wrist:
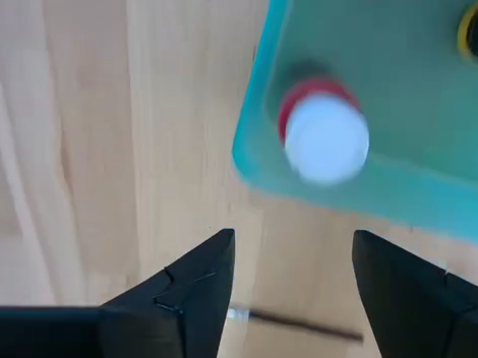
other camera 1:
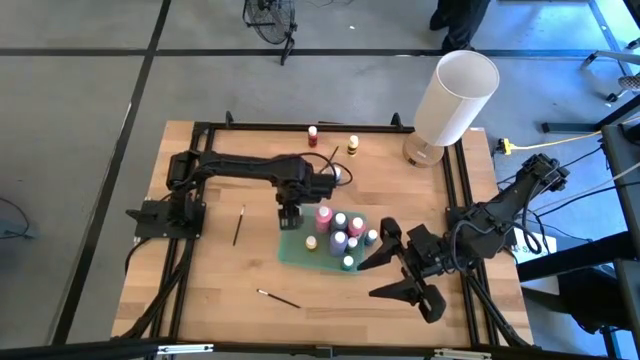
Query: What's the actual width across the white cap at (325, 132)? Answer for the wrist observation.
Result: 2.7 centimeters
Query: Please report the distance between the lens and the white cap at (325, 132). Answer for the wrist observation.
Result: 10.5 centimeters
